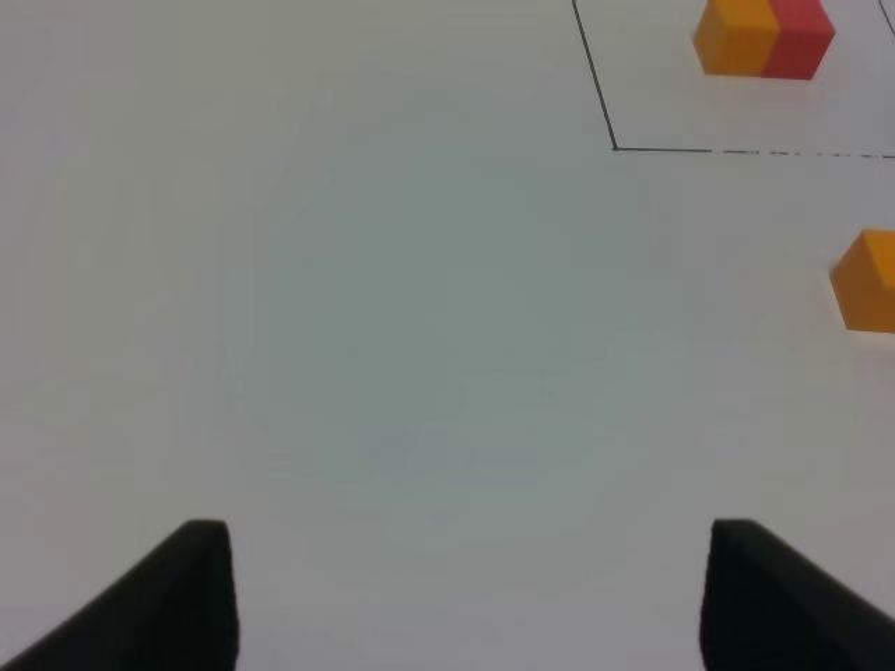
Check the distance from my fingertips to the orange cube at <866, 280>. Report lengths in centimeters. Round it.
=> 40 centimeters.
